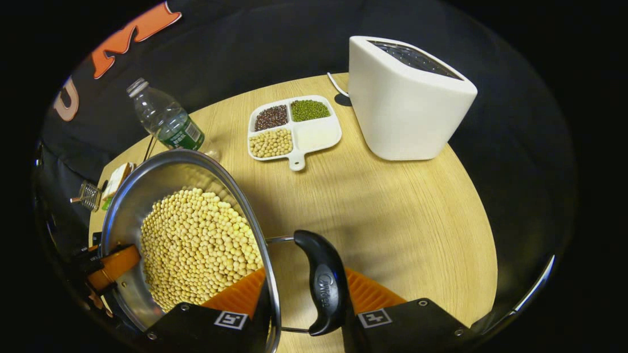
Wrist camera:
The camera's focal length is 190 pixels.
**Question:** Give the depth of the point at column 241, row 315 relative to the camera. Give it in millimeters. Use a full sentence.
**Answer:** The point at column 241, row 315 appears at a camera distance of 56 mm.

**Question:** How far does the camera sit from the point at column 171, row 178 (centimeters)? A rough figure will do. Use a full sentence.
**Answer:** The distance between the lens and the point at column 171, row 178 is 16 cm.

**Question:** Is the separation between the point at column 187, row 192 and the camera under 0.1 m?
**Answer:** no

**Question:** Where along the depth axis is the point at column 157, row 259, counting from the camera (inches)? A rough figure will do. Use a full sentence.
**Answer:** The z-distance from the camera to the point at column 157, row 259 is 5 in.

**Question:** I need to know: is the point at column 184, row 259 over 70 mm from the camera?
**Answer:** yes

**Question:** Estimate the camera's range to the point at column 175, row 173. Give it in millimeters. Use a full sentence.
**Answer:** The point at column 175, row 173 lies at roughly 156 mm from the camera.

